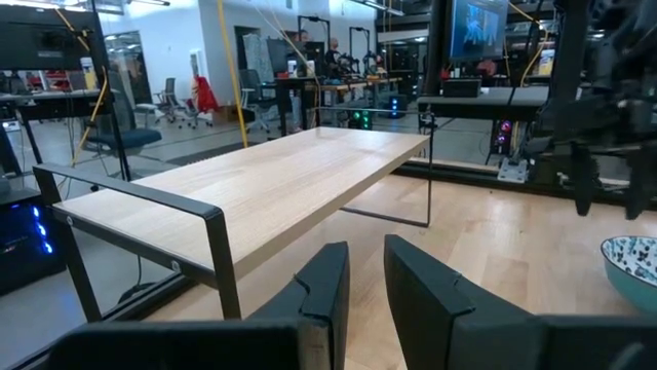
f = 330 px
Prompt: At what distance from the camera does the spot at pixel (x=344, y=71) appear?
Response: Roughly 3.835 m.

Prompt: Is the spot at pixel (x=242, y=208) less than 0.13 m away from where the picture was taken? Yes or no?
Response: No

